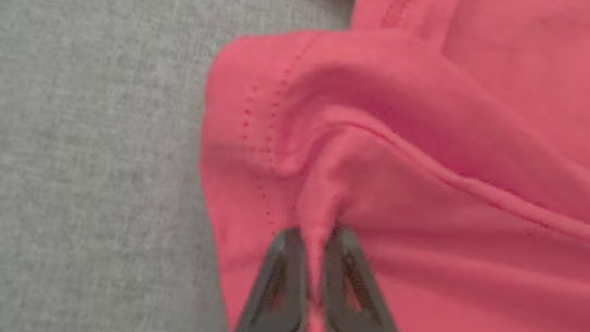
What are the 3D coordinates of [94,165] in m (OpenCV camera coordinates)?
(-0.045, 0.000, 0.122)

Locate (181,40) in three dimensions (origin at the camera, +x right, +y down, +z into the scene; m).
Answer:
(-0.030, -0.033, 0.144)

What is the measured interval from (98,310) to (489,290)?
0.083m

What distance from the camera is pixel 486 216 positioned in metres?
0.115

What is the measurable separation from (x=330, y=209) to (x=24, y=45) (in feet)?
0.287

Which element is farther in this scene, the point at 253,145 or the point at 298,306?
the point at 253,145

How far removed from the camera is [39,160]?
120 mm

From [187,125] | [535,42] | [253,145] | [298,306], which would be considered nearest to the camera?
[298,306]

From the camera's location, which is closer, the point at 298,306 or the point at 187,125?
the point at 298,306

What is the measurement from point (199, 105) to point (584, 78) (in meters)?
0.123

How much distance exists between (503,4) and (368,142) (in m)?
0.106

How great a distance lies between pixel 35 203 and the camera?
0.377ft

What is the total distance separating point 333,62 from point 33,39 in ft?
0.249

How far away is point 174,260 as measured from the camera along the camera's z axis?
0.382 ft

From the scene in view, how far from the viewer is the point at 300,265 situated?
89mm

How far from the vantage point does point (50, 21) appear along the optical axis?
138mm

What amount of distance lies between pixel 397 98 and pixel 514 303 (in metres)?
0.052

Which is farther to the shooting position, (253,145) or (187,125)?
(187,125)

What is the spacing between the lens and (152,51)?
140 mm

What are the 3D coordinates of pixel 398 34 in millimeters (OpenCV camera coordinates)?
(24, -30, 121)

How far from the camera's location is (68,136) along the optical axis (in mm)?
124

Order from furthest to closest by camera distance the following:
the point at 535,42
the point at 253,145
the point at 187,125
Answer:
the point at 535,42 → the point at 187,125 → the point at 253,145

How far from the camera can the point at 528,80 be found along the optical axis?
0.540 ft
